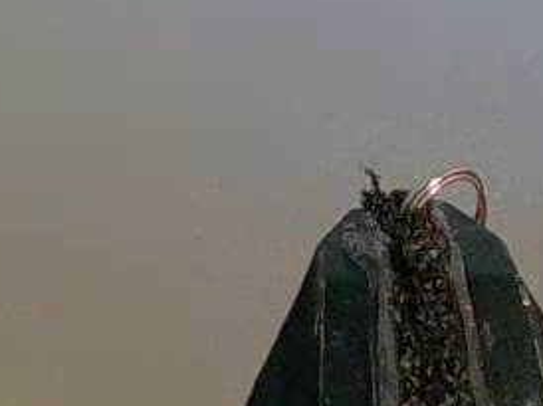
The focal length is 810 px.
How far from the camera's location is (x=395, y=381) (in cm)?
7.6

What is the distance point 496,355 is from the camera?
0.258 feet

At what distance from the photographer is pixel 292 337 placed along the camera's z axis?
0.278 feet

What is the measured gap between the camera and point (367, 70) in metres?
0.40

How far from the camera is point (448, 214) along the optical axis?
0.10m

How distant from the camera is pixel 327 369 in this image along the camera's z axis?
78 millimetres

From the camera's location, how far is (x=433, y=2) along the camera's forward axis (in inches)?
14.22

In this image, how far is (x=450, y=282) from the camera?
3.42 inches

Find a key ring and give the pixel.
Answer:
(454, 189)
